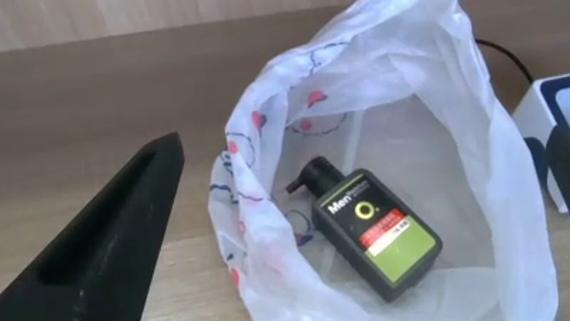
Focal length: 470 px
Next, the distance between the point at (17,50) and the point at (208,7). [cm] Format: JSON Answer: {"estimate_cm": 20.8}
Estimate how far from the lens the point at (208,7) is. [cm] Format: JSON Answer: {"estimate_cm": 52.3}
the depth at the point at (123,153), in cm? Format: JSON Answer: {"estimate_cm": 45.7}
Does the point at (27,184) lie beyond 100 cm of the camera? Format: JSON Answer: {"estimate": false}
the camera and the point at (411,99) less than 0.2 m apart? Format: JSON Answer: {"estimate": false}
